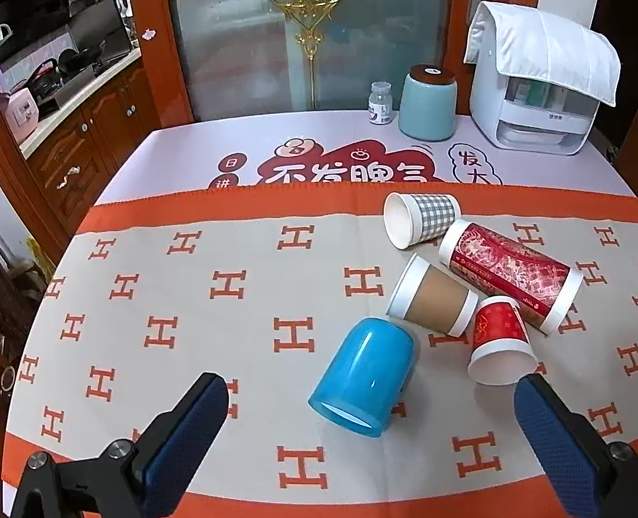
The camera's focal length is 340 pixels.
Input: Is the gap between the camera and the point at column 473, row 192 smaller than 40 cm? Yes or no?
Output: No
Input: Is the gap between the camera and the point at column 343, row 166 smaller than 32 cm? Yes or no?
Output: No
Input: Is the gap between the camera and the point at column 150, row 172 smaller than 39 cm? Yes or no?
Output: No
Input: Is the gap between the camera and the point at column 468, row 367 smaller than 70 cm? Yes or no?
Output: Yes
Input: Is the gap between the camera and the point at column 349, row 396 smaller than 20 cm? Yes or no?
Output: No
